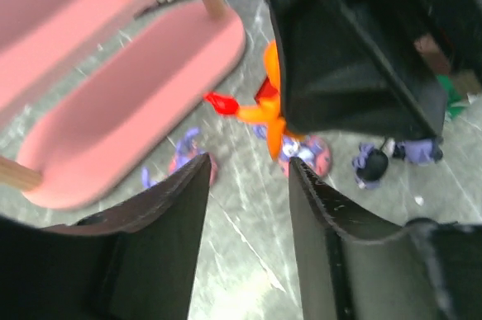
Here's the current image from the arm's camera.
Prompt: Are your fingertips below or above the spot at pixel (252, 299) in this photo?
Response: above

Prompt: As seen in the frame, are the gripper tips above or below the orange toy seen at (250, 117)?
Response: below

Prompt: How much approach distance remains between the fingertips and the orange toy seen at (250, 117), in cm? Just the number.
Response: 4.4

